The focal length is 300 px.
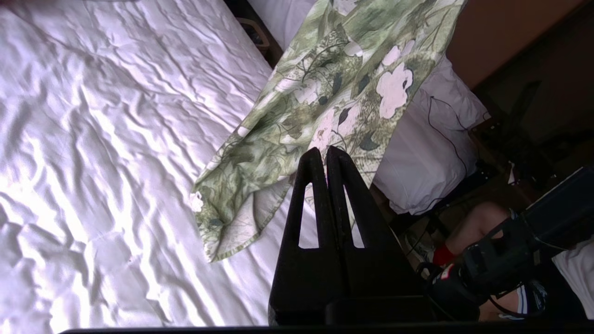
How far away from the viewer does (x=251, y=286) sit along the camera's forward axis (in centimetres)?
57.1

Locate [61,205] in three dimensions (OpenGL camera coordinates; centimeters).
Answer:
(-38.9, -5.6, -49.3)

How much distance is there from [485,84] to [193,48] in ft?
8.899

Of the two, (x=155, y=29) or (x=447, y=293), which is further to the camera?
(x=155, y=29)

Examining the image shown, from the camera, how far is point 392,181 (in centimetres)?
139.5

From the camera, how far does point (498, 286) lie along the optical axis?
1.657 ft

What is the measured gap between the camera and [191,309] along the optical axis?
0.501 m

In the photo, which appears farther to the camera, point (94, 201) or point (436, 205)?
point (436, 205)

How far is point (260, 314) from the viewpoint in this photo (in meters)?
0.550

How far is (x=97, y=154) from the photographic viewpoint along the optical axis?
56.5 centimetres

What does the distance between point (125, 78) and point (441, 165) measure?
1188 mm

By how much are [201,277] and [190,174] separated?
8.56 inches

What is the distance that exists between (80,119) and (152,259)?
1.046ft

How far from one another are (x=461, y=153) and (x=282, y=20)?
107.8 centimetres

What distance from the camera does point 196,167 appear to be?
2.138 feet

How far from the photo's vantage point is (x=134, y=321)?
1.487ft

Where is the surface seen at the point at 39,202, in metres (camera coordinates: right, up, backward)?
(-0.415, -0.051, -0.481)

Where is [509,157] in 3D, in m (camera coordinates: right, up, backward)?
(0.806, 0.054, -1.125)

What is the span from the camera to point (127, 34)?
2.509 ft

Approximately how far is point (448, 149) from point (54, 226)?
137.2cm

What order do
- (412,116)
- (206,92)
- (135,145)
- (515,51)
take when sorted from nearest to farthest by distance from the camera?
(135,145)
(206,92)
(412,116)
(515,51)

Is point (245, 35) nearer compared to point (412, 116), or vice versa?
point (245, 35)

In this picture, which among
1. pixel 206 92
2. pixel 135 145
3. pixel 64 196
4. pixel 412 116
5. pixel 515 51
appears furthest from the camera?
pixel 515 51
